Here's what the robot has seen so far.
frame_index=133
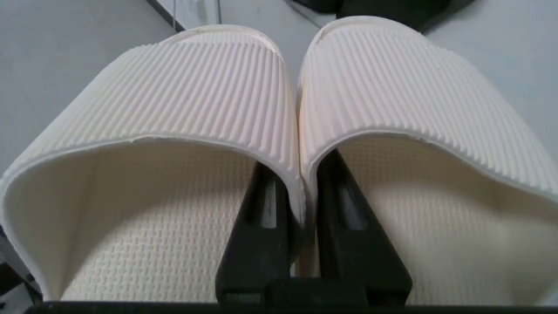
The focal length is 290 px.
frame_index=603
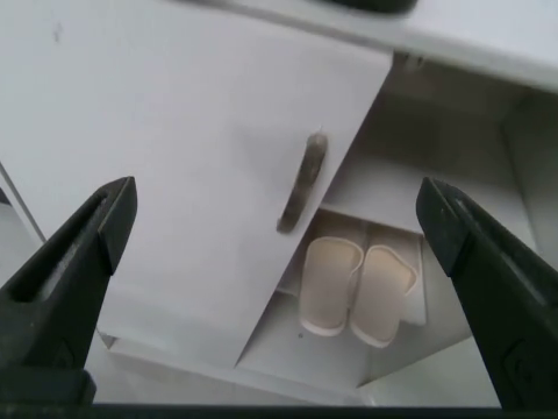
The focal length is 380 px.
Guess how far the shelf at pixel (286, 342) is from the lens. 68.1 cm
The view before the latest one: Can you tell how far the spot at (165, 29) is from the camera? 106.1 cm
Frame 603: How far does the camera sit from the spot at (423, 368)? 54.5 cm
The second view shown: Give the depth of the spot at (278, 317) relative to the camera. 70.4 cm
